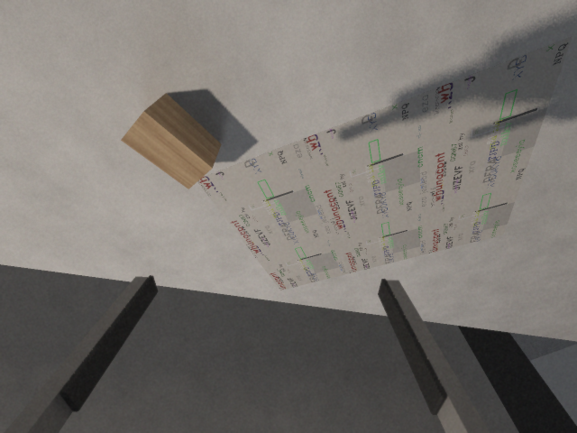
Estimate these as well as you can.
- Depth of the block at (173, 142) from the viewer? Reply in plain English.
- It's 15.5 cm away.
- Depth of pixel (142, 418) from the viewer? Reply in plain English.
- It's 44.4 cm away.
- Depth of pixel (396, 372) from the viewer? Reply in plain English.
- It's 67.9 cm away.
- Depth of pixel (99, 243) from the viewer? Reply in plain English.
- It's 26.9 cm away.
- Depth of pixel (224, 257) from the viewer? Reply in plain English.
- It's 29.7 cm away.
